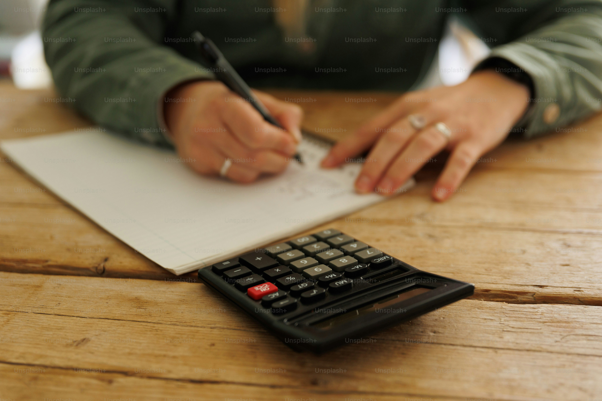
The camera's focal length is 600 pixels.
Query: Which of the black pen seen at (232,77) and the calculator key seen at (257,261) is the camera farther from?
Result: The black pen.
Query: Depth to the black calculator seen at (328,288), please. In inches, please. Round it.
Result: 14 in.
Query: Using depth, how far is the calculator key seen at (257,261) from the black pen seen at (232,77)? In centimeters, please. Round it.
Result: 21 cm.
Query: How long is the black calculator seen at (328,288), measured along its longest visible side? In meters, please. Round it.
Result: 0.16 m.
